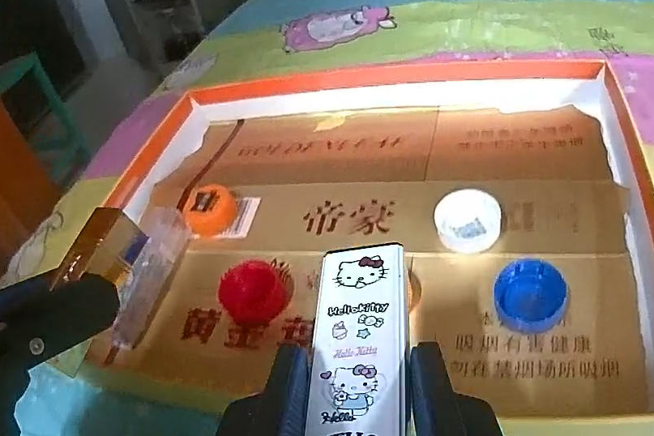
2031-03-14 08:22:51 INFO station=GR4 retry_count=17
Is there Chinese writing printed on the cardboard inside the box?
Yes, Chinese characters are printed on the cardboard.

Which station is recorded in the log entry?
The recorded station is GR4.

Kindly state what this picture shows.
The picture shows a gripper holding a decorated white case over a cardboard-lined box that contains several small, colourful objects.

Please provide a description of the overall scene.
A shallow box with an orange rim and a cardboard-lined interior rests on a colourful cloth, with several round, cap-like objects inside it. In the foreground, dark gripper fingers hold a white case decorated with cartoon cats. At the left, another dark mechanical part is visible near a transparent item and a brown and golden object.

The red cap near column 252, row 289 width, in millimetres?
31

